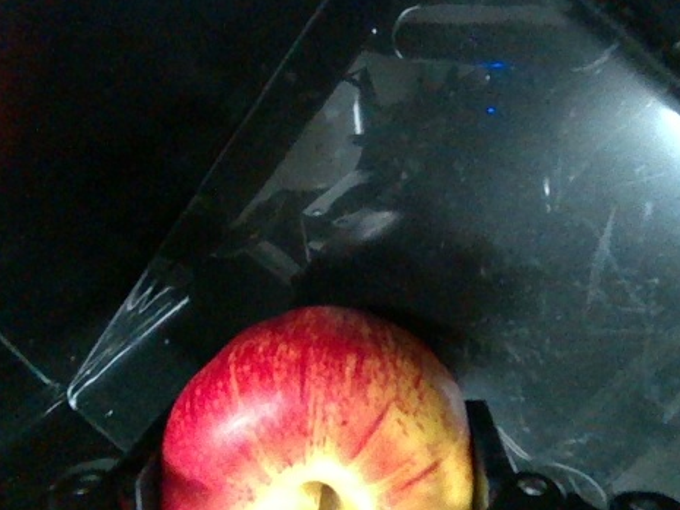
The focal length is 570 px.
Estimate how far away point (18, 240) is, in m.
0.11
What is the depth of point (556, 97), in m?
0.14
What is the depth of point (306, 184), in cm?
16.4
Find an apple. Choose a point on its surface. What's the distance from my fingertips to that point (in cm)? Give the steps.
Where the fingertips would meet: pixel (327, 442), depth ≈ 16.4 cm
Apple: pixel (318, 455), depth ≈ 11.9 cm
Ahead = object depth - fingertip depth = 11.9 - 16.4 = -4.5 cm
Right of the fingertips ≈ 0.1 cm
Down from the fingertips ≈ -1.5 cm
Distance = sqrt(ahead^2 + right^2 + down^2) = sqrt((-4.5)^2 + 0.1^2 + (-1.5)^2) = 4.7 cm
